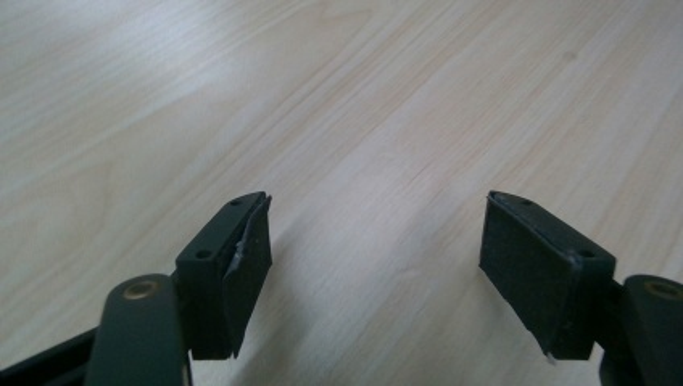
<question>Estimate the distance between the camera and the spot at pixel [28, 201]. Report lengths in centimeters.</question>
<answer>Around 12.9cm</answer>
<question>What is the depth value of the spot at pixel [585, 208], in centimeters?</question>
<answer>Around 12.6cm</answer>
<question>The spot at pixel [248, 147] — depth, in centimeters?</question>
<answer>Around 13.9cm</answer>
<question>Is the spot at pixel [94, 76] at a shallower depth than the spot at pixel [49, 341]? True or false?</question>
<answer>False</answer>
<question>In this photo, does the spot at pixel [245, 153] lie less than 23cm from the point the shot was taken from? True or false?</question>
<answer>True</answer>
